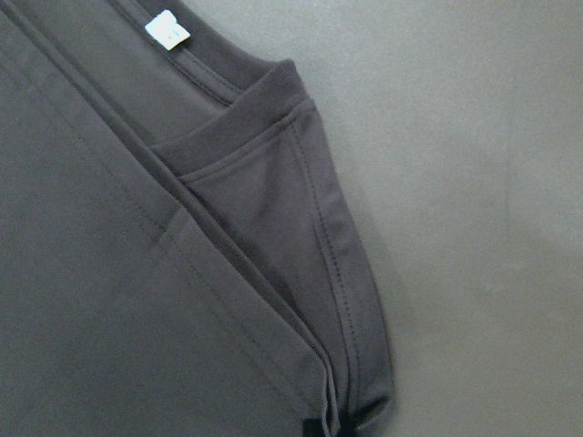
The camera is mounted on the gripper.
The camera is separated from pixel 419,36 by 16.5 cm.
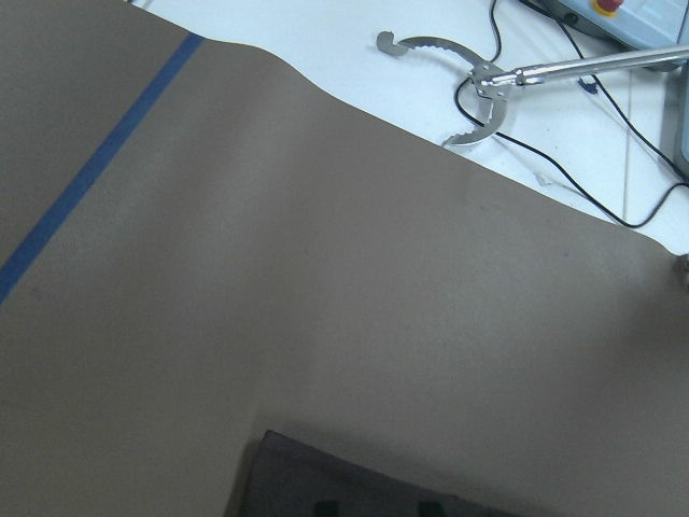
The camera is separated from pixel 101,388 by 22.1 cm.
